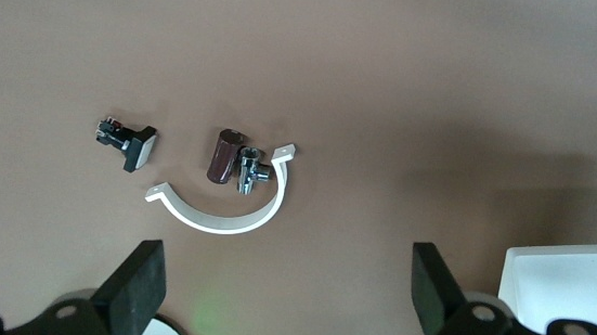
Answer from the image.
remaining stroke from fingertips to the clamp located at x=224, y=222: 0.375 m
L/R of the small black clip located at x=132, y=143 w.r.t. gripper: left
the clamp located at x=224, y=222 lateral side vs the fingertips: left
approach-axis distance from fingertips to the small black clip located at x=132, y=143: 0.315 m
